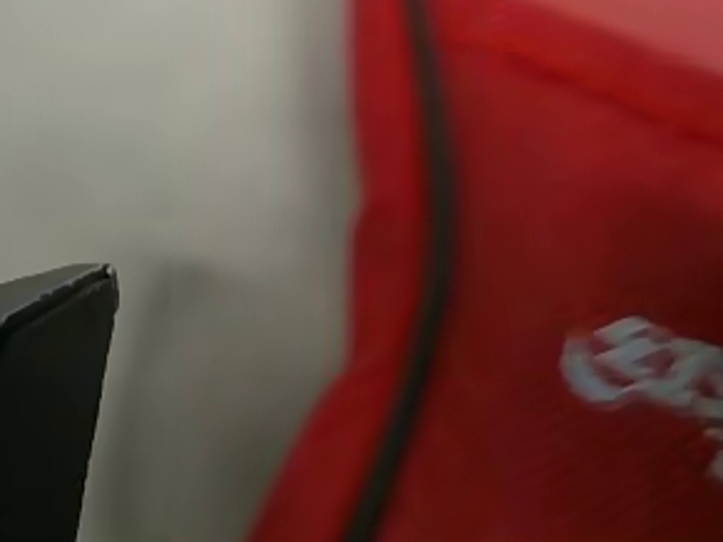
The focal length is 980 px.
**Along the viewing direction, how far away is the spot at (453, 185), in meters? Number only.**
0.106

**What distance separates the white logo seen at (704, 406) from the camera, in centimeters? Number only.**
9.9

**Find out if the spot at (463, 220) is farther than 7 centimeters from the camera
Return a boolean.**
True

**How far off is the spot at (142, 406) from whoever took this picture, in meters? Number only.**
0.113

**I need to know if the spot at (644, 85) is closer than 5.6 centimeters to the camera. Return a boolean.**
False

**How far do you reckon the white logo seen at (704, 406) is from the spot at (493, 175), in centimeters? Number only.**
3.2

